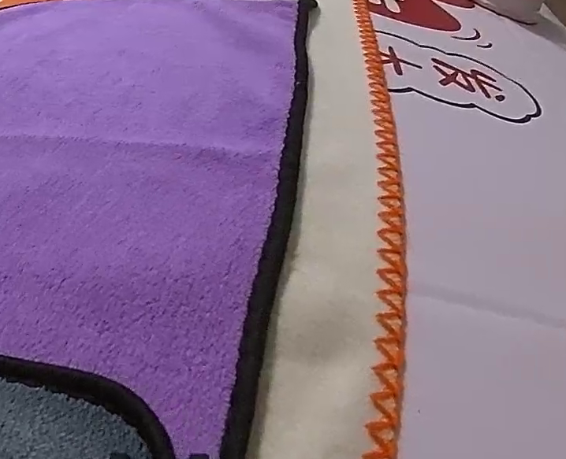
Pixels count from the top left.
Prompt: Report the depth value at the point at column 258, row 269. (Unit: cm)
Response: It's 16.9 centimetres away.

Prompt: Report the depth value at the point at column 5, row 43. (Unit: cm)
Response: It's 28.1 centimetres away.

Prompt: Report the depth value at the point at column 24, row 286. (Unit: cm)
Response: It's 15.3 centimetres away.

